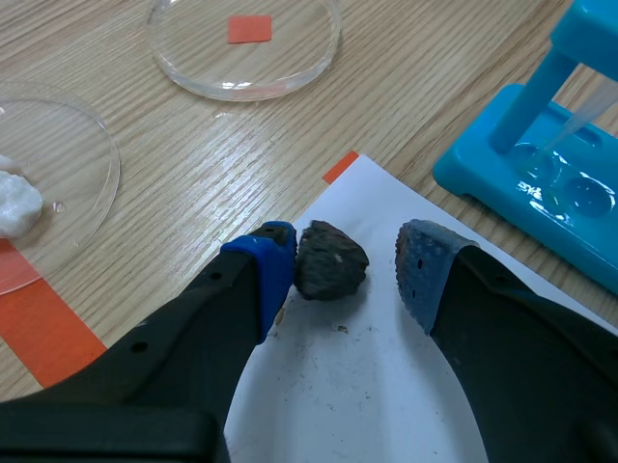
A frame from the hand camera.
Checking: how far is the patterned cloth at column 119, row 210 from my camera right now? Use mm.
no patterned cloth visible
